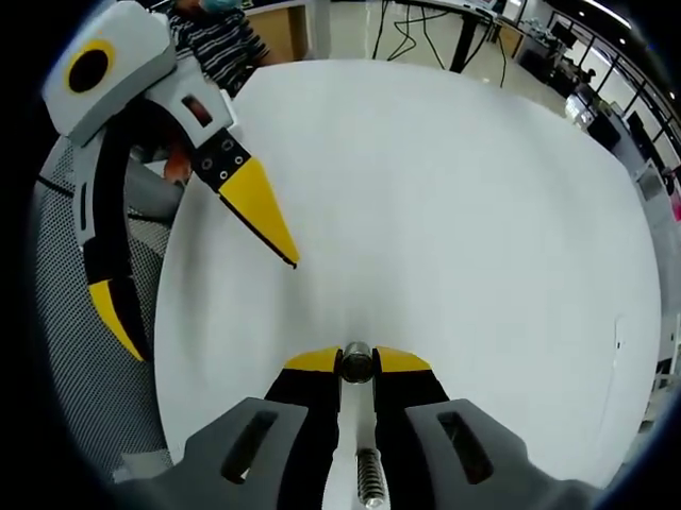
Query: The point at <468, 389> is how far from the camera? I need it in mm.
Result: The estimated depth of the point at <468, 389> from the camera is 128 millimeters.
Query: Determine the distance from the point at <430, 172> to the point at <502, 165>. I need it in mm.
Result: Straight-line distance, the point at <430, 172> to the point at <502, 165>: 103 millimeters.
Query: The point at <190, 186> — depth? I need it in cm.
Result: The range from the camera to the point at <190, 186> is 19.4 centimeters.
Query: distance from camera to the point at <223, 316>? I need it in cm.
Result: In this image, the depth of the point at <223, 316> is roughly 15.0 centimeters.
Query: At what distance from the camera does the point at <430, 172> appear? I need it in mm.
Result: In this image, the depth of the point at <430, 172> is roughly 192 millimeters.
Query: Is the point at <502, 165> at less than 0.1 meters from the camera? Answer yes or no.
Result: No
